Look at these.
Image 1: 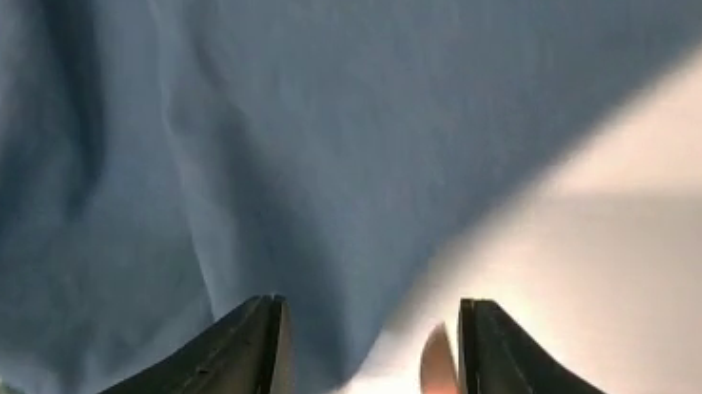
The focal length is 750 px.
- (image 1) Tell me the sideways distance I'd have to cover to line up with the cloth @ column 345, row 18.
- left 1.3 cm
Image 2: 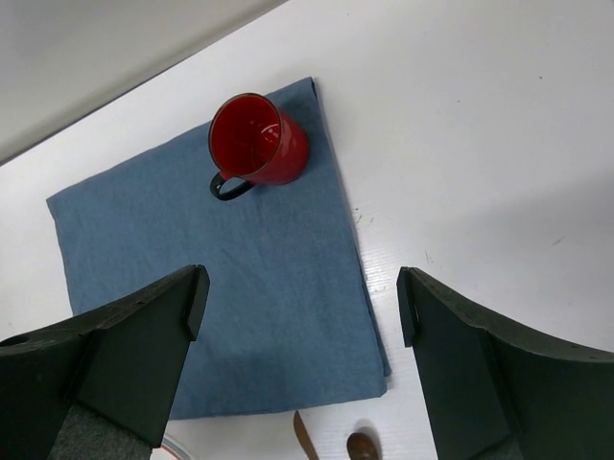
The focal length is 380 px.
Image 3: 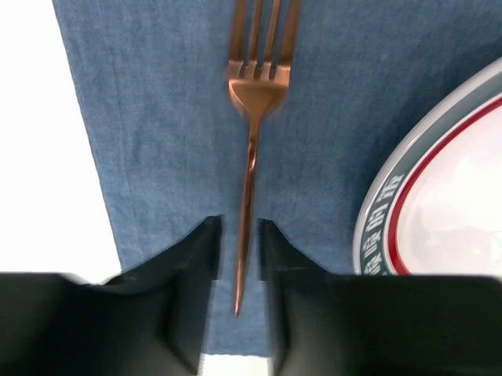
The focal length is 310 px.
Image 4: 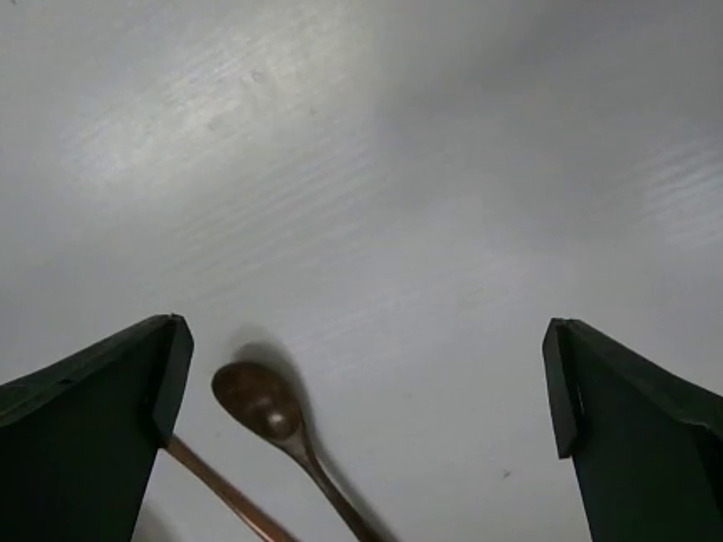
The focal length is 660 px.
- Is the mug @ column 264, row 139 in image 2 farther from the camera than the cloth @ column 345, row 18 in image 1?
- yep
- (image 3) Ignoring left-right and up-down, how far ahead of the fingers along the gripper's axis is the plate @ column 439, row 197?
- 1.8 cm
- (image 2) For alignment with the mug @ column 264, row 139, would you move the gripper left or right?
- left
